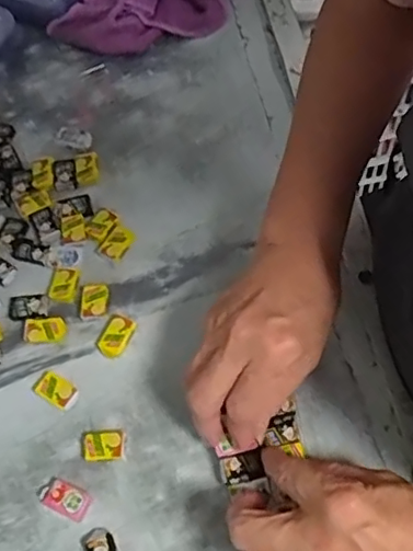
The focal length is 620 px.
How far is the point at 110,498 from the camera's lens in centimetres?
39.8

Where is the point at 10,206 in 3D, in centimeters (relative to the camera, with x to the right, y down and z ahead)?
(-15.5, -5.5, 50.0)

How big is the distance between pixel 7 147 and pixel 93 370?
21.4cm

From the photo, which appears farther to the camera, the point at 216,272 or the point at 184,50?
the point at 184,50

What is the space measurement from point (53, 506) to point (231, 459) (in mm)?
115

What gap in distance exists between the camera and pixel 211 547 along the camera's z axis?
1.240ft

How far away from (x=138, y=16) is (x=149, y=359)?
327mm

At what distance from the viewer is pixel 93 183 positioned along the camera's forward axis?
1.653 ft

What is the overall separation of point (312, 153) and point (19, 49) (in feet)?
1.116

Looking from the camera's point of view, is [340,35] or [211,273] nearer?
[340,35]

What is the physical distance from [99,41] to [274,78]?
0.166 metres

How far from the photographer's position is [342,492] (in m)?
0.311

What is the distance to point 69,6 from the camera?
0.571 m

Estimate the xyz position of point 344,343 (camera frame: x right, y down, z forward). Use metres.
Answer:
(0.096, 0.047, 0.425)

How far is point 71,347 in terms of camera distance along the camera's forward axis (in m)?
0.444

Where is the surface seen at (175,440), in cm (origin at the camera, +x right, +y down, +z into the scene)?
(-2.0, 10.8, 40.8)

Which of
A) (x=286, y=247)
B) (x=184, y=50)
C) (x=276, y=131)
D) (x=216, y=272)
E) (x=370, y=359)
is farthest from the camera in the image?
(x=184, y=50)

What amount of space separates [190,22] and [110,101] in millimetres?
108

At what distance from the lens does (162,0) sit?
1.894ft

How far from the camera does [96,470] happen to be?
1.330ft

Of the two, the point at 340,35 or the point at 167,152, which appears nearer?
the point at 340,35

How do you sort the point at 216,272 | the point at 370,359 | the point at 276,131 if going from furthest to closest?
the point at 276,131, the point at 216,272, the point at 370,359

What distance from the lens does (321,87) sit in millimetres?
383
